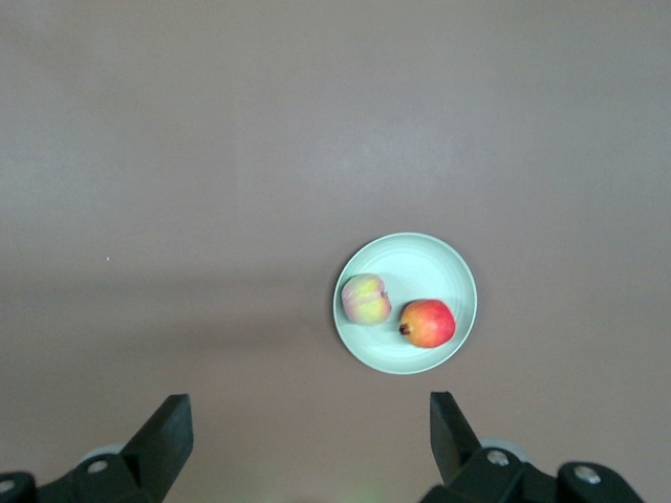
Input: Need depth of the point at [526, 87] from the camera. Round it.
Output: 62 cm
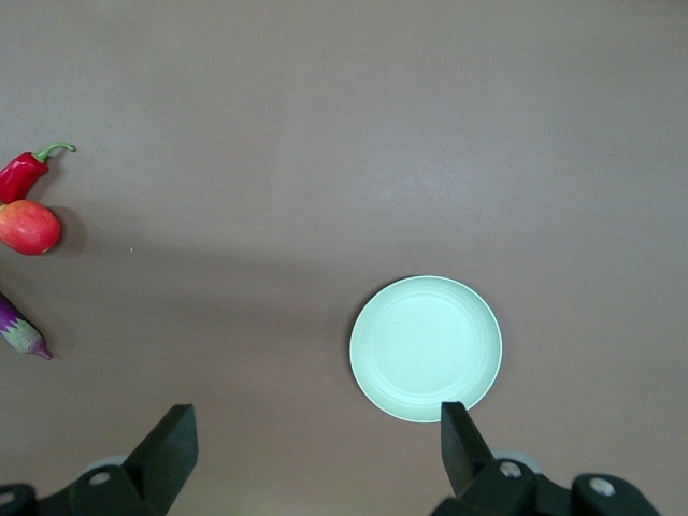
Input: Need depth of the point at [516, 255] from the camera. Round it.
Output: 62 cm
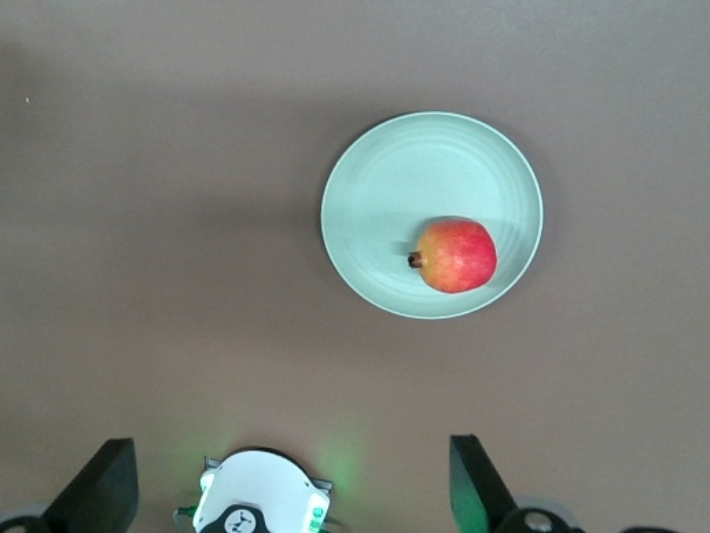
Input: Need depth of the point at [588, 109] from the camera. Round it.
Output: 51 cm
